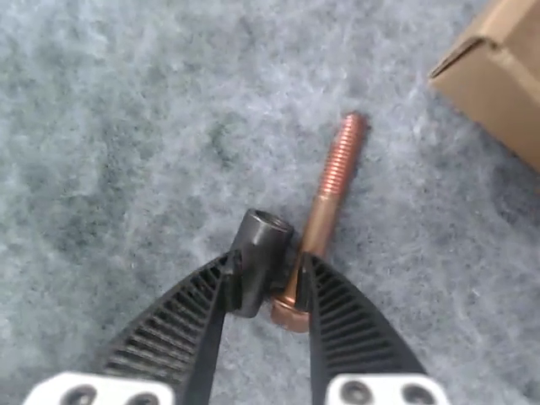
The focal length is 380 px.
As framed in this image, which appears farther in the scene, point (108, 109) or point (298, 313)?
point (108, 109)

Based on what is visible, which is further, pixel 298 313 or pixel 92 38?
pixel 92 38

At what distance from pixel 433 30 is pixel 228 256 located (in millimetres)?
102

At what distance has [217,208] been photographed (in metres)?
0.142

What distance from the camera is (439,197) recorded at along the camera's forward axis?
13.2 cm

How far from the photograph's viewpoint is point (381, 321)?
95 mm

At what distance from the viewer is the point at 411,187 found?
133 mm

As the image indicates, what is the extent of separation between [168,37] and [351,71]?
0.068 metres

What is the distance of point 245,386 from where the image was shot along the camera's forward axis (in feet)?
0.476

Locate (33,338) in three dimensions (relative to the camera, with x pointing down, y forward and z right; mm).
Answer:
(55, 155, -100)

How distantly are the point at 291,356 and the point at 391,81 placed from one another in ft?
0.347

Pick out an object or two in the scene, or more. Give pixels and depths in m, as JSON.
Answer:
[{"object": "copper bolt", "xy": [326, 206], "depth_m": 0.130}, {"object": "black sleeve", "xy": [259, 261], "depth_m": 0.121}]

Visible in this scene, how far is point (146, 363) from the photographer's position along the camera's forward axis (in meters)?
0.083

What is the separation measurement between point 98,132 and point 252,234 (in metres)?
0.076

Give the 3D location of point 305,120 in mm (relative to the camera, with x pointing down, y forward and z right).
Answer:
(-30, 136, 10)

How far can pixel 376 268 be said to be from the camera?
0.447 ft

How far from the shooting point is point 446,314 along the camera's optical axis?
13.4 cm
